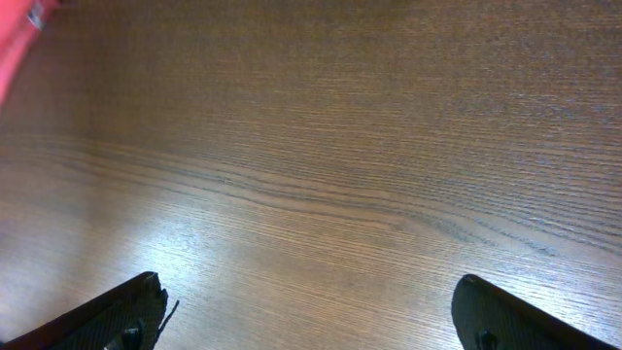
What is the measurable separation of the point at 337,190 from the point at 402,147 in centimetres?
5.8

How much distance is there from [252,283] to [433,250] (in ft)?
0.537

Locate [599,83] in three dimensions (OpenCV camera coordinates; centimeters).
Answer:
(16.3, -5.1, 17.5)

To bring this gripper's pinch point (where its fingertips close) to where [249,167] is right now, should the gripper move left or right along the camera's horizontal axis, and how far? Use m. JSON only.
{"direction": "left", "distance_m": 0.050}

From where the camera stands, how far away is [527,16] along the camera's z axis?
181 mm

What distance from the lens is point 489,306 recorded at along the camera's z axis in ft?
0.254

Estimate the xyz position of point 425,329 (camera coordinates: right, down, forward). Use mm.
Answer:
(90, 120, 241)

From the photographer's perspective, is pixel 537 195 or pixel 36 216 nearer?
pixel 537 195

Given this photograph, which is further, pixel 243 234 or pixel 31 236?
pixel 31 236

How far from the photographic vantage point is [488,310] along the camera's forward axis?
7.8cm

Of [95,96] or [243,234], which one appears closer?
[243,234]

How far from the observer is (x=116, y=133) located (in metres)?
0.318

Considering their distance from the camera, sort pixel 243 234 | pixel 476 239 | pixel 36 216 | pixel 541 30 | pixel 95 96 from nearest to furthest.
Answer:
pixel 541 30, pixel 476 239, pixel 243 234, pixel 95 96, pixel 36 216

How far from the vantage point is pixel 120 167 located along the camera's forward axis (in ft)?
1.065

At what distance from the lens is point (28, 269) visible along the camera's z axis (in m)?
0.427

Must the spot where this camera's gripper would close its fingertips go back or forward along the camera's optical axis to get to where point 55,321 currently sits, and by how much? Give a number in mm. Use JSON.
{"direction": "back", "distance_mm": 32}

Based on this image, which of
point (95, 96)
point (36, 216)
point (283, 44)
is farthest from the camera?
point (36, 216)

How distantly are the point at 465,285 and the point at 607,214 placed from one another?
0.164m

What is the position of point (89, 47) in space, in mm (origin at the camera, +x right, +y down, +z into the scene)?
(-215, -125, 308)

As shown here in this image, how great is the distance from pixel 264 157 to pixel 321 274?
4.26 inches

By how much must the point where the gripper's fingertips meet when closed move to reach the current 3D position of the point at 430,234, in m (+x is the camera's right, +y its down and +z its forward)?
(0.088, 0.009, 0.131)

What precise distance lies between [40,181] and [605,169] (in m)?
0.536

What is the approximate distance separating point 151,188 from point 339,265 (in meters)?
0.201

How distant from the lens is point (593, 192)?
0.611ft

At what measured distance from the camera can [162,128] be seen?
0.965 feet

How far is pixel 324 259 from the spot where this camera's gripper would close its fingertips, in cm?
17.0

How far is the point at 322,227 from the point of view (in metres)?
0.255
